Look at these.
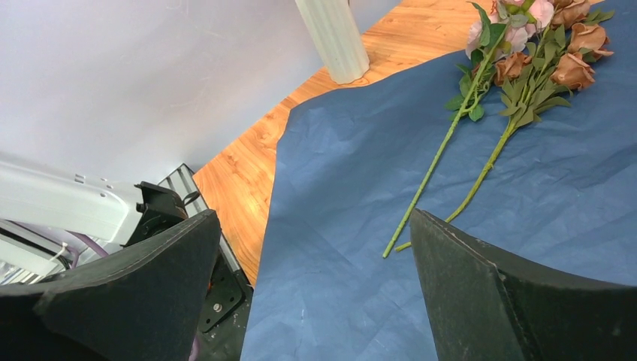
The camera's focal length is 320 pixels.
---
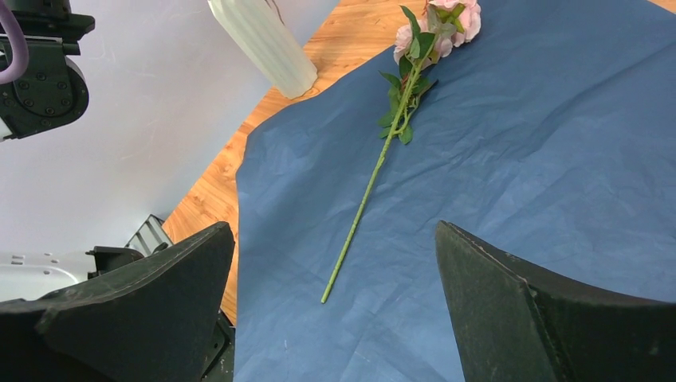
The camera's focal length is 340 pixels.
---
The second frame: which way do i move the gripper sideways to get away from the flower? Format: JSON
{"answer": "left"}
